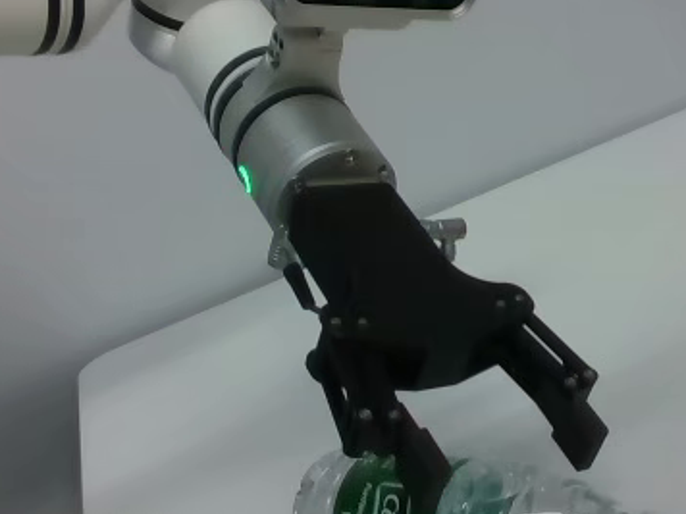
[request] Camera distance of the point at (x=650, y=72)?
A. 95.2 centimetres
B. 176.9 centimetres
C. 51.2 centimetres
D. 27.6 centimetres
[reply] A. 95.2 centimetres
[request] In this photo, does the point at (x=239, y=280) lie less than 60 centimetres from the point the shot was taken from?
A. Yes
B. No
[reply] B. No
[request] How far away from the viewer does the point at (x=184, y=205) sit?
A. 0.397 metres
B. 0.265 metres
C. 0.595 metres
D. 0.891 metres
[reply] D. 0.891 metres
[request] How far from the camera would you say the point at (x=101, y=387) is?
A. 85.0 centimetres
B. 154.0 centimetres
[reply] A. 85.0 centimetres
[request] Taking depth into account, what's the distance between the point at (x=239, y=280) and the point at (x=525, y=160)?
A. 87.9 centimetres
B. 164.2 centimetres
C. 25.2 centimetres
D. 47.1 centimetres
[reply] C. 25.2 centimetres
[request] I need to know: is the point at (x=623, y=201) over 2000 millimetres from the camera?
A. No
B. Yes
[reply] A. No
